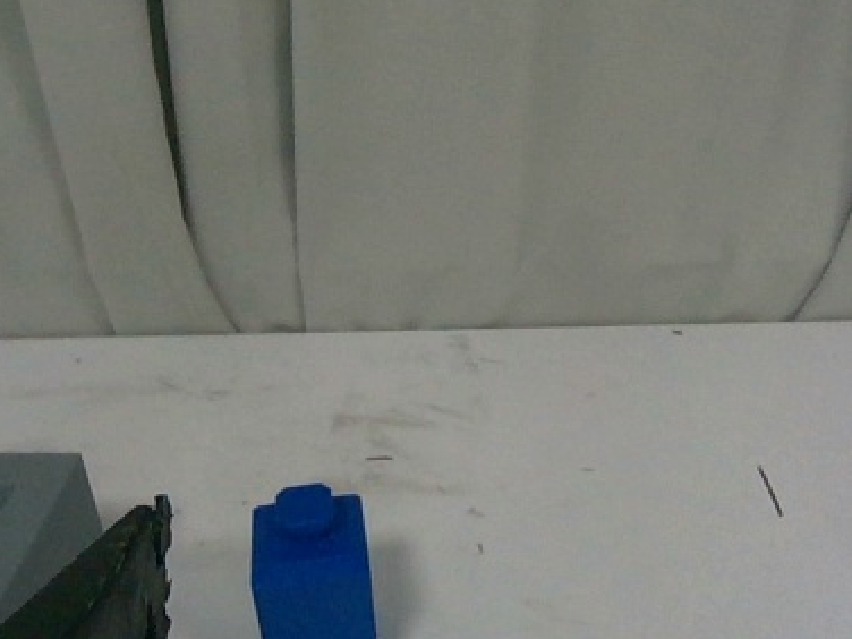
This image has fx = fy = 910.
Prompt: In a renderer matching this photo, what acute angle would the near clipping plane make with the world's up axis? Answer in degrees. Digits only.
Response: 31

